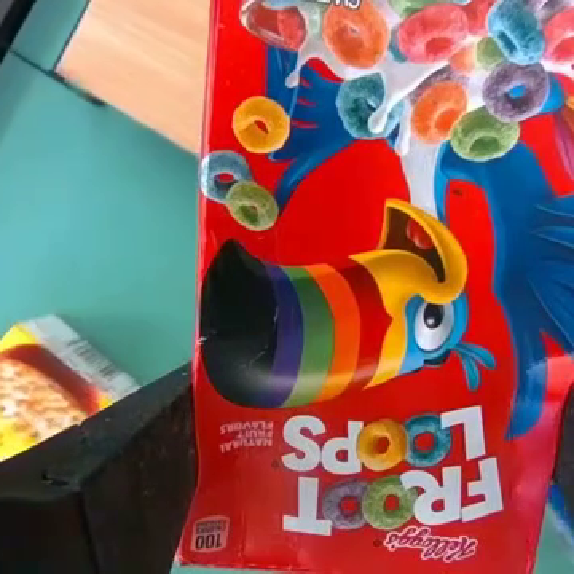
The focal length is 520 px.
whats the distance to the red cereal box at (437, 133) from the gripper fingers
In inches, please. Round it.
2 in
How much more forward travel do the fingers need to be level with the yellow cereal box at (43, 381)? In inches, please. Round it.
5 in
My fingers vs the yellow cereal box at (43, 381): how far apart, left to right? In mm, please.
Left 154 mm
